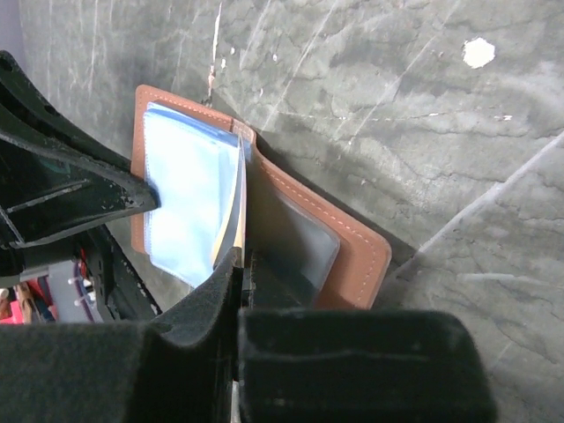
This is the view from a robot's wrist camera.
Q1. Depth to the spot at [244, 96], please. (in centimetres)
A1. ~16.6cm

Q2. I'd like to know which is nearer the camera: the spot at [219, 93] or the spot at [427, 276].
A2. the spot at [427, 276]

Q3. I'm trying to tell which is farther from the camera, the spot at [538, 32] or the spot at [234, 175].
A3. the spot at [234, 175]

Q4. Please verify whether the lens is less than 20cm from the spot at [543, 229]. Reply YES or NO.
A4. YES

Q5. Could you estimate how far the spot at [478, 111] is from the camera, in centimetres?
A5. ~9.7cm

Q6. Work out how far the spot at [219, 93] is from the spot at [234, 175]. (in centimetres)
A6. ~4.3cm

